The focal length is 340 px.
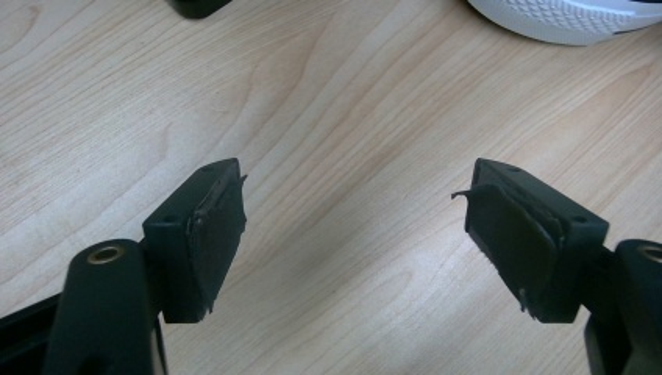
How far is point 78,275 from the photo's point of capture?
0.208 ft

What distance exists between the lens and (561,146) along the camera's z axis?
0.186 m

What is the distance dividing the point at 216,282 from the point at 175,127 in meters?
0.114

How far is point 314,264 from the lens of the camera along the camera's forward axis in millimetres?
163

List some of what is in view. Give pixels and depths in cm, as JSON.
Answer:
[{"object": "textured white rubber sole", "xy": [562, 19], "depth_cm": 17.6}]

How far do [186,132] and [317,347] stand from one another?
0.122 metres

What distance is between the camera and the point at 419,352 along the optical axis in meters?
0.158

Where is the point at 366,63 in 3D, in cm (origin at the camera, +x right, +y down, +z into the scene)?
(1.9, -6.8, 18.6)

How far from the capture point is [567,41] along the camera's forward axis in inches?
7.51

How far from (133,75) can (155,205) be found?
0.228 ft

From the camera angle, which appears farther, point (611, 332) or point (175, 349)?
point (175, 349)

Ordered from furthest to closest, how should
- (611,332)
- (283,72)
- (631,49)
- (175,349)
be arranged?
1. (631,49)
2. (283,72)
3. (175,349)
4. (611,332)

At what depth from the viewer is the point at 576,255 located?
0.231 ft

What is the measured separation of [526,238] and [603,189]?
0.477ft

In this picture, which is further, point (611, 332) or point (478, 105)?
point (478, 105)

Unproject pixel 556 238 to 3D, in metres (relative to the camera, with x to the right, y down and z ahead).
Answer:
(0.047, 0.011, 0.071)

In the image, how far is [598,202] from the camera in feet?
0.593

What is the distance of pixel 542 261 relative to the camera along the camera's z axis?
0.074 m
